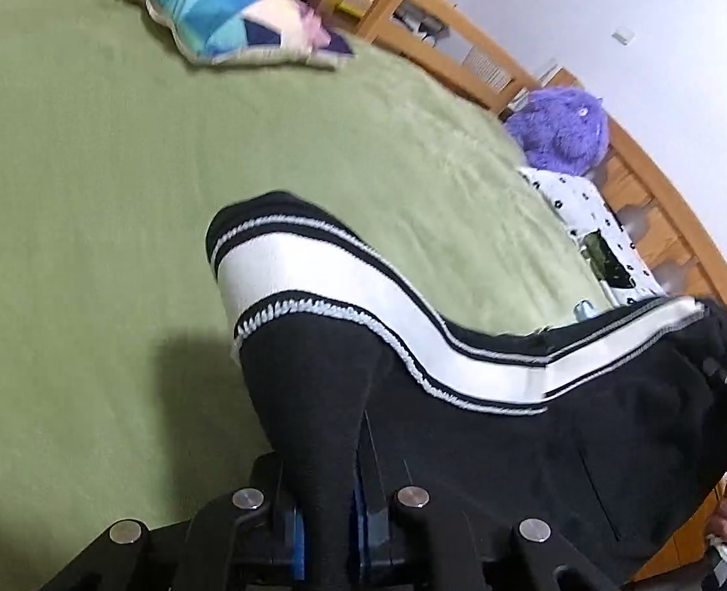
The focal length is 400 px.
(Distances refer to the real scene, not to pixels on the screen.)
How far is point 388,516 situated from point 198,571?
39mm

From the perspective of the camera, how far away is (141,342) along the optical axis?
191mm

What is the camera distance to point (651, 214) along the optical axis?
1151mm

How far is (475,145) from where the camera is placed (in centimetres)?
96.3

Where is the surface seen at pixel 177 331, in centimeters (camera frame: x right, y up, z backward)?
(-10.6, -2.0, -21.0)

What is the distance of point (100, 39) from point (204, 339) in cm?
44.7

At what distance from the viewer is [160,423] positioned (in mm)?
172

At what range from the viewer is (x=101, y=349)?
0.175 meters

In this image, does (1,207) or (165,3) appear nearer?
(1,207)

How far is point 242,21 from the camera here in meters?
0.419

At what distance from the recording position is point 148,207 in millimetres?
249

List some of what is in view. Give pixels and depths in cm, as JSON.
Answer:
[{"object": "green bedspread", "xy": [10, 206], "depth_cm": 17.9}, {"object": "colourful patchwork pillow", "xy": [236, 15], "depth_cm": 41.2}, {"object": "purple plush toy", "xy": [559, 132], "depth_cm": 122.0}, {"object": "white spotted cloth", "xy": [591, 219], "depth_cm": 110.0}]

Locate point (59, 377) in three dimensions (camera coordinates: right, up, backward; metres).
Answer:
(-0.149, -0.039, -0.152)

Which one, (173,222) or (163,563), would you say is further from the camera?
(173,222)

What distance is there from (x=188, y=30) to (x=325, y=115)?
0.224 meters

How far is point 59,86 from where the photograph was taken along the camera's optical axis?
10.37 inches

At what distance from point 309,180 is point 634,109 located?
1550mm

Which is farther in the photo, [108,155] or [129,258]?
[108,155]
